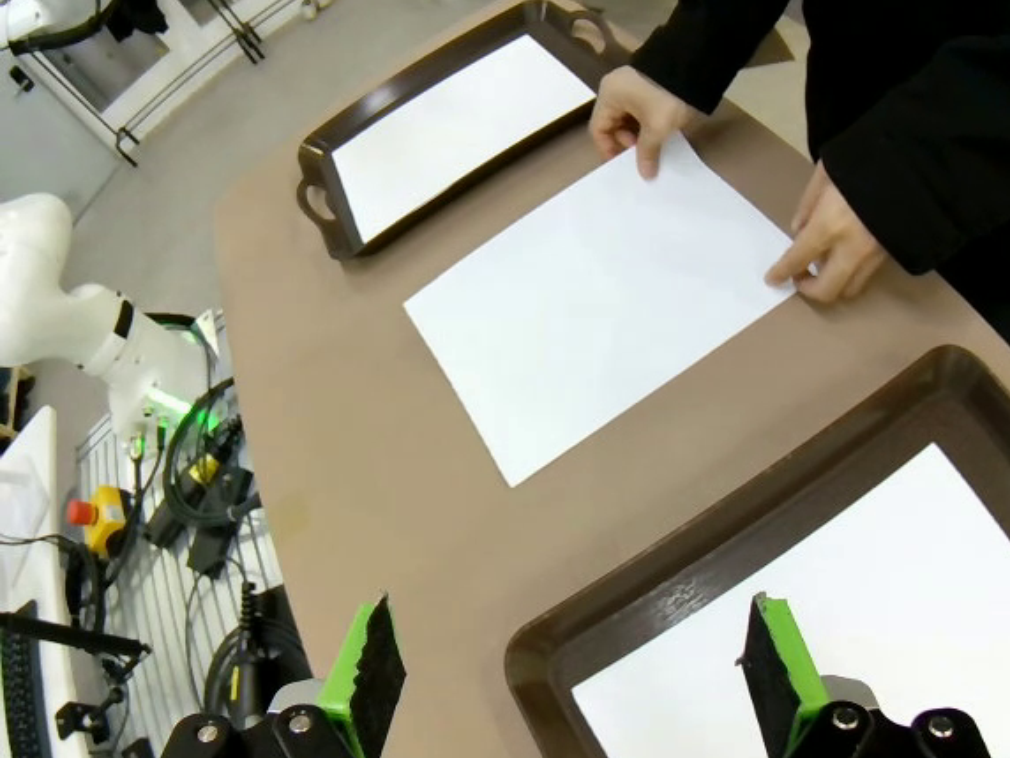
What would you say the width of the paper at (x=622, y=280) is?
30.2 centimetres

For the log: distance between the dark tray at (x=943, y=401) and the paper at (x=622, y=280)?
27.6 centimetres

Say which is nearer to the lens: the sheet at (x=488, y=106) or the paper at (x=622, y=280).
the paper

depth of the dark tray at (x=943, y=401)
39.7 centimetres

